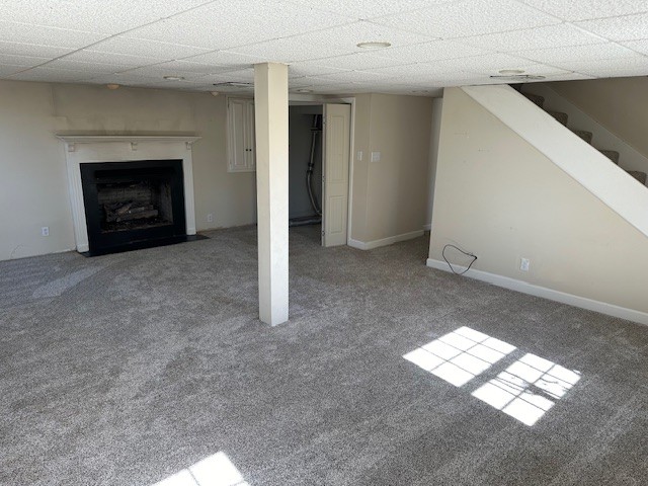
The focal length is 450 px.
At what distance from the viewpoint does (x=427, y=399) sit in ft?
9.07

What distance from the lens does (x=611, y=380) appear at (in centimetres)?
300

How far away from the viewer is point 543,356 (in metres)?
3.31

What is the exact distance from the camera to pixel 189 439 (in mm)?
2355

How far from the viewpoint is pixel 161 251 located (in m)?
5.76

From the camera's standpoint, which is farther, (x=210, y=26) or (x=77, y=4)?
(x=210, y=26)

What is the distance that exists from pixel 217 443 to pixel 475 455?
1328 mm

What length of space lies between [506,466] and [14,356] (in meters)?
3.23

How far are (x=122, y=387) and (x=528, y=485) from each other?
2.35 metres

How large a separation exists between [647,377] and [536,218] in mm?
1829

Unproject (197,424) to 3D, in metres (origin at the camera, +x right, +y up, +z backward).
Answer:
(-0.70, -1.00, -2.48)

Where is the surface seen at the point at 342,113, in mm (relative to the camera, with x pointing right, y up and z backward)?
(246, 1695, -5891)

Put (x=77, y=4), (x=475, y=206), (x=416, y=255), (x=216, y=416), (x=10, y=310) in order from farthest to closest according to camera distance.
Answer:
(x=416, y=255) > (x=475, y=206) > (x=10, y=310) > (x=216, y=416) > (x=77, y=4)

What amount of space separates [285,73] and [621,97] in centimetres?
376

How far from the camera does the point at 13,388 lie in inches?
109

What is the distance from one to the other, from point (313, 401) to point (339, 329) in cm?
103

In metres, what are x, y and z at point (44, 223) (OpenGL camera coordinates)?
(-3.37, 0.24, -5.40)

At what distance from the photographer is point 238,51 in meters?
2.76

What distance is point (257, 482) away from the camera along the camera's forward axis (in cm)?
209

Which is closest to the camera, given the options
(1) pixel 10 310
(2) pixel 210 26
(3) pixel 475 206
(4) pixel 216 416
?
(2) pixel 210 26

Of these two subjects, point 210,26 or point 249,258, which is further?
point 249,258

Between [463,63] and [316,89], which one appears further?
[316,89]

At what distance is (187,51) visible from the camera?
9.01ft
